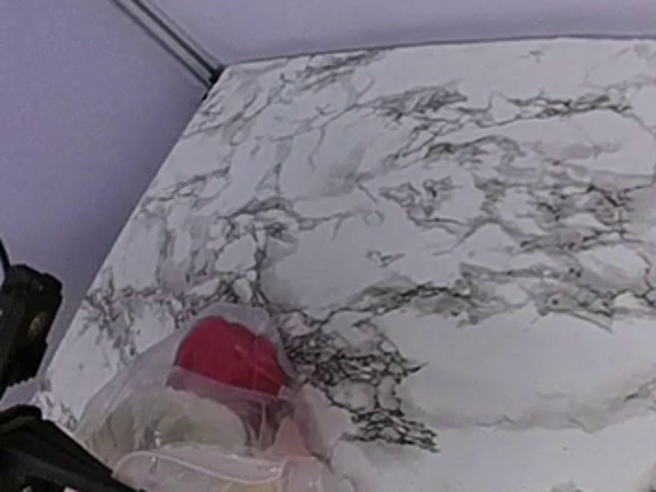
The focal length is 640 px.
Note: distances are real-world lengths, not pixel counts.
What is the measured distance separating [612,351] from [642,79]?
0.199 metres

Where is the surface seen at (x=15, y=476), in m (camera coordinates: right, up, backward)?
(-0.148, -0.104, -0.264)

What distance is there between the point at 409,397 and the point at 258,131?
0.389m

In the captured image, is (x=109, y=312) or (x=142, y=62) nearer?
(x=109, y=312)

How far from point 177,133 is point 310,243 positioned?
0.458m

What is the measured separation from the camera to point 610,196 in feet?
1.201

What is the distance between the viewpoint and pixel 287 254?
0.539m

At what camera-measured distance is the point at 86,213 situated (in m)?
0.834

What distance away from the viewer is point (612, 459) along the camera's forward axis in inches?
11.28

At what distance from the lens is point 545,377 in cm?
33.5

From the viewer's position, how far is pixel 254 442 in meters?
0.388

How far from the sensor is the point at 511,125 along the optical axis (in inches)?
17.75

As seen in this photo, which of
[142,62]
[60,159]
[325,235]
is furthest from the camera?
[142,62]

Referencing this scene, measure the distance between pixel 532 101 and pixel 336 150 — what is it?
0.189 m

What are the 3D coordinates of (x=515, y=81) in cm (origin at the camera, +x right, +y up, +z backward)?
(14.3, 12.9, -47.2)

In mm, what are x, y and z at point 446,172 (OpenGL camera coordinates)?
(87, 55, -468)

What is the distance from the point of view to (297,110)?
656mm

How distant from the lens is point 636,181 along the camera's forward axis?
35.9 cm

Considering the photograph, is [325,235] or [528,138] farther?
[325,235]

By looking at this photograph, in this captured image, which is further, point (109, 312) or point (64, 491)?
point (109, 312)

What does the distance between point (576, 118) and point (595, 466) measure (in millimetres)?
238

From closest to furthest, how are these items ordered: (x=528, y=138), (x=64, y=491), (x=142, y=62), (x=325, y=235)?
1. (x=64, y=491)
2. (x=528, y=138)
3. (x=325, y=235)
4. (x=142, y=62)

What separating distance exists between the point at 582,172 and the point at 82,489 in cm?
34.2
